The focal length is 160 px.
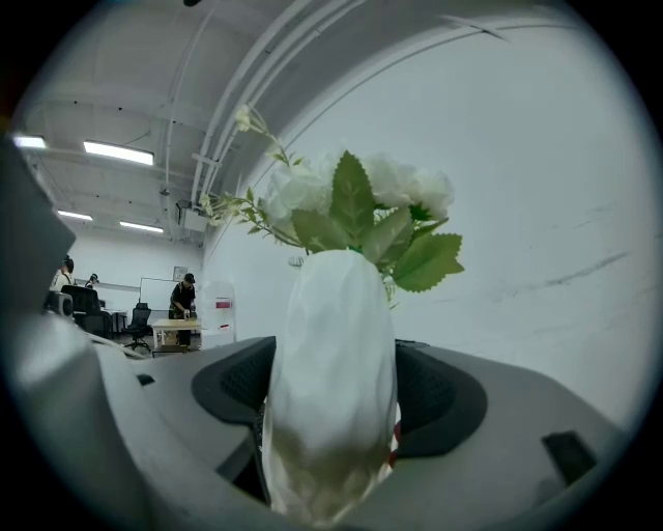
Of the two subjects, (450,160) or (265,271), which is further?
(265,271)

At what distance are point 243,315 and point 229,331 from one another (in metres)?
0.406

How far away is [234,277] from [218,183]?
2.705m

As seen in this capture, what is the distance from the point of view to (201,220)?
330.9cm

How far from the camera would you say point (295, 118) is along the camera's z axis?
1.167 m

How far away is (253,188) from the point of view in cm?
154.1

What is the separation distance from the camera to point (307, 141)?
94.2 cm

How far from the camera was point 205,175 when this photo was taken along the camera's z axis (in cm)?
201.6

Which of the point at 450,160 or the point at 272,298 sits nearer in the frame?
the point at 450,160

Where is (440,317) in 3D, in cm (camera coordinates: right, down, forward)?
(29.4, 14.7, 36.1)

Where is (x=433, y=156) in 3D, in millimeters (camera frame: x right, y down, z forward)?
(337, -356, 406)

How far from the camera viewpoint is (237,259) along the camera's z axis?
1600mm

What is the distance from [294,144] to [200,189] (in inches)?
101.82

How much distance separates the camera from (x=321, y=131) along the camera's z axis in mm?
843

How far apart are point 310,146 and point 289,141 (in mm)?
422

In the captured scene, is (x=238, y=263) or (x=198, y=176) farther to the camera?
(x=198, y=176)

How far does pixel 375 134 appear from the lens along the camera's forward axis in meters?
0.567
